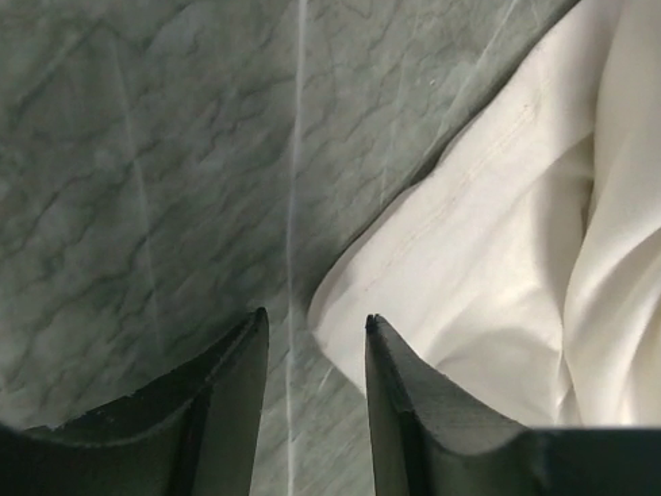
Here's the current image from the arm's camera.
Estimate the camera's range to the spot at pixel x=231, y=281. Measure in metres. About 0.140 metres from the camera.
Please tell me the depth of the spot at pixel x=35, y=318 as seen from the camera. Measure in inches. The spot at pixel x=35, y=318 sits about 4.3 inches away.
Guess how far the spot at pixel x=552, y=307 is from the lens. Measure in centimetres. The depth is 25.8 centimetres.
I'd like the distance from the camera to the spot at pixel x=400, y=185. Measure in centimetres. 16.7 centimetres.
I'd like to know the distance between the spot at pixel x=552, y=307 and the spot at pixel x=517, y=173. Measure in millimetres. Best guess: 87 millimetres.
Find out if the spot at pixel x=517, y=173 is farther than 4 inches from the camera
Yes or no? Yes.
